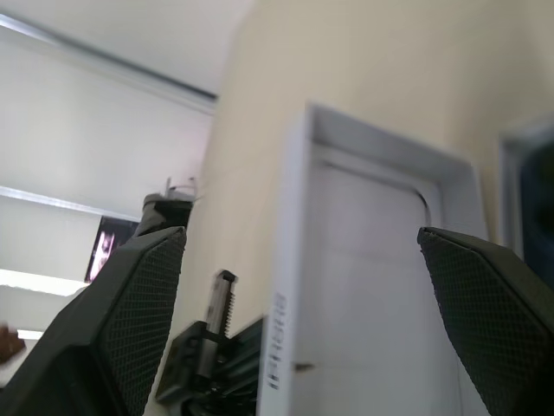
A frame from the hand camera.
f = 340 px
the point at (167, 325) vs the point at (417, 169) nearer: the point at (167, 325)
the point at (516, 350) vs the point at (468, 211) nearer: the point at (516, 350)
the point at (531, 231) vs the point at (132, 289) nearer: the point at (132, 289)
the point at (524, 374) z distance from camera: 6 centimeters
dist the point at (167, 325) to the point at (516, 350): 7 centimeters
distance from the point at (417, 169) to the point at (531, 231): 5 centimeters
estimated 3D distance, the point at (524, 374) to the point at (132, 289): 7 centimeters
